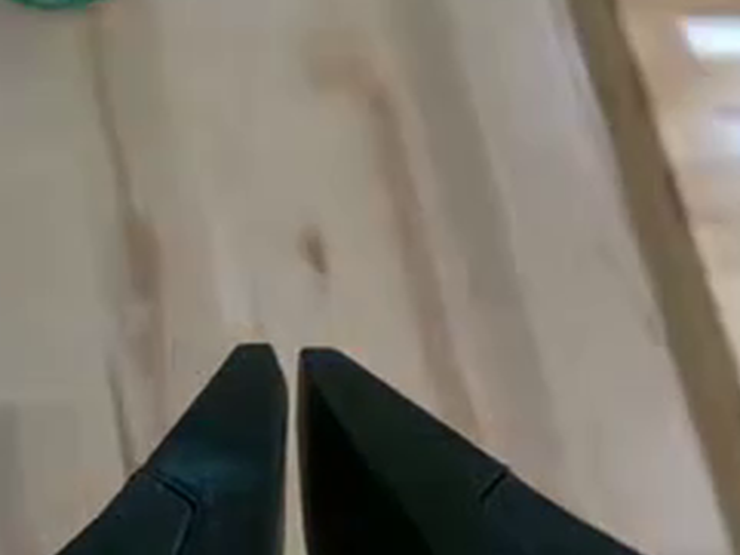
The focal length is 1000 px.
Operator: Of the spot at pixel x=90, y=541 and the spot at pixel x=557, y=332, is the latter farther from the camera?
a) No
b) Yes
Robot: b) Yes
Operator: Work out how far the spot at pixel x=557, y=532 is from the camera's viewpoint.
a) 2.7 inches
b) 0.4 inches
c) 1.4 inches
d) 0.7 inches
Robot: a) 2.7 inches
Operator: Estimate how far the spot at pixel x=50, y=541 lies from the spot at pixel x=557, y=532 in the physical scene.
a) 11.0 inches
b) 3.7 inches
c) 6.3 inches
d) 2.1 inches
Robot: a) 11.0 inches
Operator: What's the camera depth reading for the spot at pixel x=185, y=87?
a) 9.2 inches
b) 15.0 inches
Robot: b) 15.0 inches
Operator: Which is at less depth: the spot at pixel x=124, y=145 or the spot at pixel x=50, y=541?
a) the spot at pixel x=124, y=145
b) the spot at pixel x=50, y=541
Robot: b) the spot at pixel x=50, y=541
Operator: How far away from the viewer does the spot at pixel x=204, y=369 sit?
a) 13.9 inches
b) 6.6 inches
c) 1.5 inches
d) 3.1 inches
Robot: a) 13.9 inches
